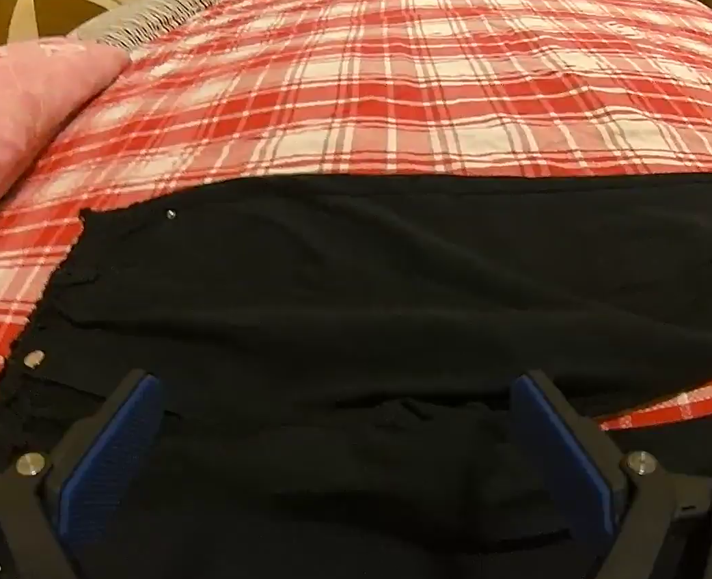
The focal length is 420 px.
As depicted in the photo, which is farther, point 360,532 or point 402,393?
point 402,393

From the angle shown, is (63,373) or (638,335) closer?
(638,335)

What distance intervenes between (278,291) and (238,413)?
0.08 meters

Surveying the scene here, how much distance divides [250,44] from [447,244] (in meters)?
0.59

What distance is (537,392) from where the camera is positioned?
0.10 meters

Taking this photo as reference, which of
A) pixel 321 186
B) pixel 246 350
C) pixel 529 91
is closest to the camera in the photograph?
pixel 246 350

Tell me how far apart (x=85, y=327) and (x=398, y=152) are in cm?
28.8

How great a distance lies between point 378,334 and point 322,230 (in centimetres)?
10.2

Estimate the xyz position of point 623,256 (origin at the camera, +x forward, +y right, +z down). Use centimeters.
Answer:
(23.8, 17.8, -1.9)

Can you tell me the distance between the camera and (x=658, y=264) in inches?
8.91

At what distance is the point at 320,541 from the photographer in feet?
0.53

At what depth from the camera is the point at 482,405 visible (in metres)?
0.19

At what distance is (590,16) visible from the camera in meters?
0.54

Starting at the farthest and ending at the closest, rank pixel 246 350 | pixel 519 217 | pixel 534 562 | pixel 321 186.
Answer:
pixel 321 186
pixel 519 217
pixel 246 350
pixel 534 562

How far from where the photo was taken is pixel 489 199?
0.947 ft

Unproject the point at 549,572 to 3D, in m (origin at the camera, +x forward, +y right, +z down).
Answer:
(0.137, 0.084, 0.124)

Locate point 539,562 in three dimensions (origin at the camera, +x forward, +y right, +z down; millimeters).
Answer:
(141, 80, 119)

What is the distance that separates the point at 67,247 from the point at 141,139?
0.19 metres

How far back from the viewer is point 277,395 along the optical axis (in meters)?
0.21

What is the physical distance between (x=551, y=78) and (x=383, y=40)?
0.26 m

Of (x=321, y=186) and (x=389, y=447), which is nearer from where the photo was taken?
(x=389, y=447)

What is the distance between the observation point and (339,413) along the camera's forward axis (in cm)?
19.9

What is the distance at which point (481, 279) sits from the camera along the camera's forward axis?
0.24m
